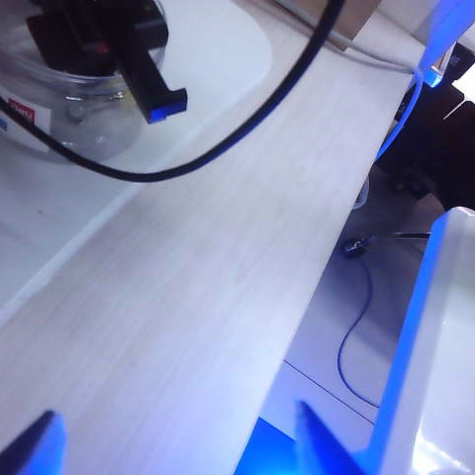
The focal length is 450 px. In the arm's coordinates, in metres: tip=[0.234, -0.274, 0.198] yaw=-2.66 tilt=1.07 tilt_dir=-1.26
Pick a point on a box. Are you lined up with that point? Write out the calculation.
Box: at (26, 110)
Spot straight below the gripper: (97, 470)
Error right in the picture: about -0.069 m
Error up in the picture: about 0.155 m
Picture right, in the arm's axes = (cos(yaw), sin(yaw)) = (cos(-2.66), sin(-2.66)) = (-0.886, -0.463)
Picture up, in the arm's axes = (-sin(yaw), cos(yaw)) = (0.463, -0.886)
Move = error right * picture right + error up * picture up = -0.069 * (-0.886, -0.463) + 0.155 * (0.463, -0.886) = (0.133, -0.105) m
Target = tip + move = (0.234, -0.274) + (0.133, -0.105) = (0.367, -0.379) m
Distance to move = sqrt(0.133^2 + (-0.105)^2) = 0.169 m
Lined up (within 0.02 m)? 0.169 >= 0.02, so no
